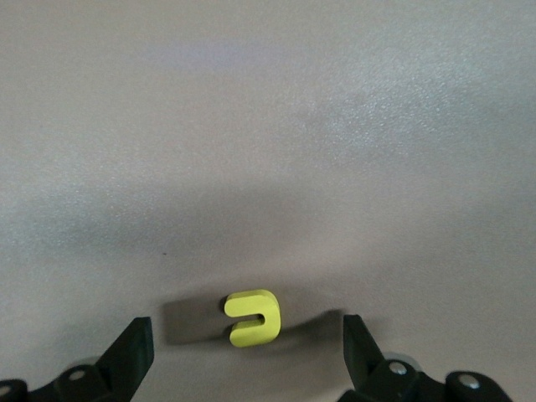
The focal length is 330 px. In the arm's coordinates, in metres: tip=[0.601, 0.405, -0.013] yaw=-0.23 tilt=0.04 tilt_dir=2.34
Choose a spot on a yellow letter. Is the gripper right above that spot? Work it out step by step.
Yellow letter: pixel (260, 331)
Spot straight below the gripper: (248, 320)
Gap right in the picture ≈ 0.008 m
Gap up in the picture ≈ 0.003 m
Picture right, in the arm's axes = (cos(yaw), sin(yaw)) = (cos(-0.23), sin(-0.23)) = (0.974, -0.228)
Picture up, in the arm's axes = (-sin(yaw), cos(yaw)) = (0.228, 0.974)
Move = gap right × picture right + gap up × picture up = 0.008 × (0.974, -0.228) + 0.003 × (0.228, 0.974) = (0.008, 0.001) m
New position = tip + move = (0.601, 0.405) + (0.008, 0.001) = (0.609, 0.406) m
Distance to move = √(0.008² + 0.001²) = 0.008 m
Lined up (within 0.02 m)? 0.008 < 0.02, so yes
